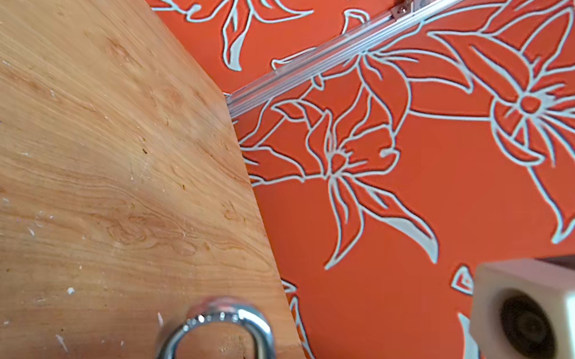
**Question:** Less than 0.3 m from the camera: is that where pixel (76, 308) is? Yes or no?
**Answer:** yes

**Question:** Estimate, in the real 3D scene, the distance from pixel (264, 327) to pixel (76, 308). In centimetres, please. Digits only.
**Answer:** 15.8

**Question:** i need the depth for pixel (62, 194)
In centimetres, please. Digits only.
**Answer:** 21.2

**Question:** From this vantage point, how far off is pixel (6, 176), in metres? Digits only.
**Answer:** 0.176

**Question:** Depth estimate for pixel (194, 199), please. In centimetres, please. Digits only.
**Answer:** 41.0

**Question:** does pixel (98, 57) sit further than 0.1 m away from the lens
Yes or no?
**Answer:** yes

